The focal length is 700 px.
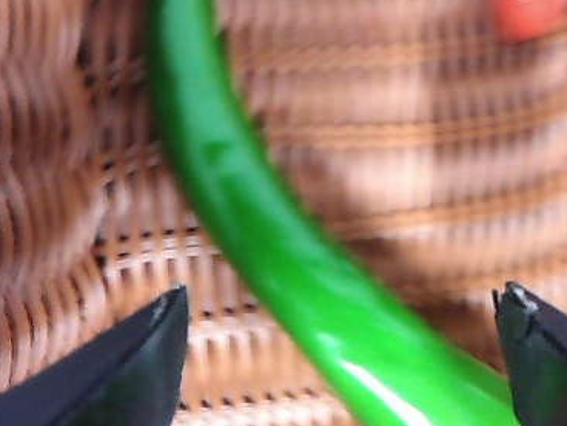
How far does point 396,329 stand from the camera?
153mm

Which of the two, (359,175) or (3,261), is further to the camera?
(359,175)

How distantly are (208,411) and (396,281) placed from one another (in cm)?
5.7

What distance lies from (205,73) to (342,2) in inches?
1.79

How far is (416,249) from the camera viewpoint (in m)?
0.185

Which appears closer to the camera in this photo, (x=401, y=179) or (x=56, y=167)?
(x=56, y=167)

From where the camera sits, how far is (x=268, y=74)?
176mm

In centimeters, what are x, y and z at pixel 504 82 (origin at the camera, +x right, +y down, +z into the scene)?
(6.0, -3.5, 18.3)

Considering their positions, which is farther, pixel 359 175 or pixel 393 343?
pixel 359 175

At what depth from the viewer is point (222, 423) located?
0.594 ft

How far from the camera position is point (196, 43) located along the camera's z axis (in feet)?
0.510

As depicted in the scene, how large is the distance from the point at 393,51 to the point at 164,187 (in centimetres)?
6.8

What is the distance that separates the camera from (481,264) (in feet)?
0.615

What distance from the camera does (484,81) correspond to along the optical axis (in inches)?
7.18

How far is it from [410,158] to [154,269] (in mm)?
71

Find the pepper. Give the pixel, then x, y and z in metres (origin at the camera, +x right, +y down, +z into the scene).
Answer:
[287,260], at (0.001, 0.010, 0.153)

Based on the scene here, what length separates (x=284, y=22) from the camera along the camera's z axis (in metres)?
0.176

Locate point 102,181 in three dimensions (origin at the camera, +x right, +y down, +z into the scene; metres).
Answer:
(-0.043, -0.008, 0.171)
